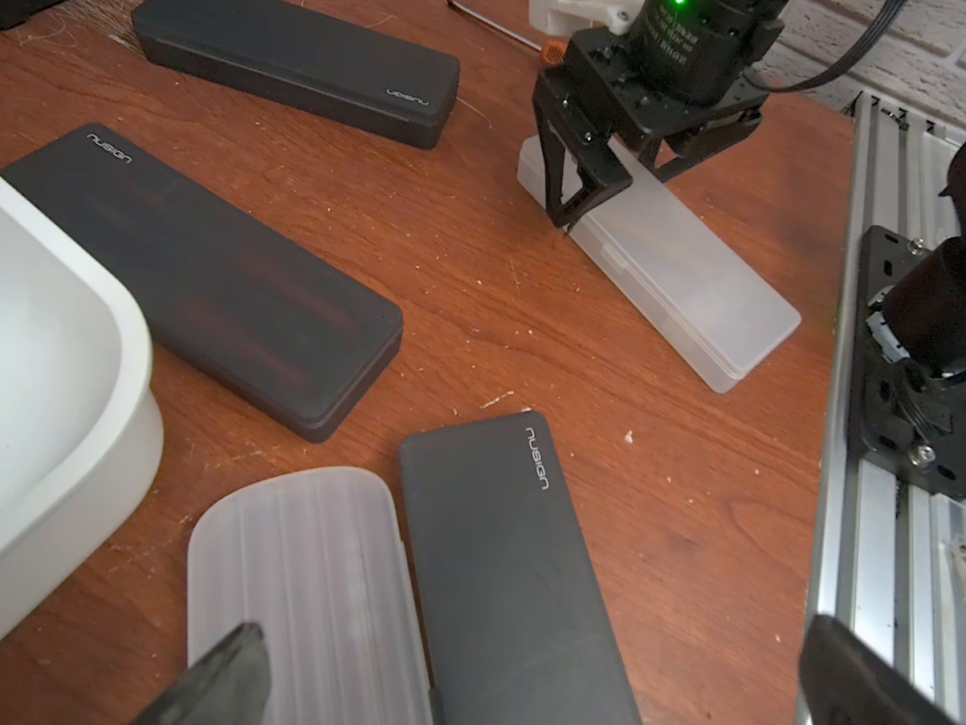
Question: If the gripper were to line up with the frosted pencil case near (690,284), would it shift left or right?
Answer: right

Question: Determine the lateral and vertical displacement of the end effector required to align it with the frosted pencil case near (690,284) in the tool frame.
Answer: Right: 90 mm and down: 36 mm.

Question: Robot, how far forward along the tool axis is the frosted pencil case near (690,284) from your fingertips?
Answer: Approximately 238 mm.

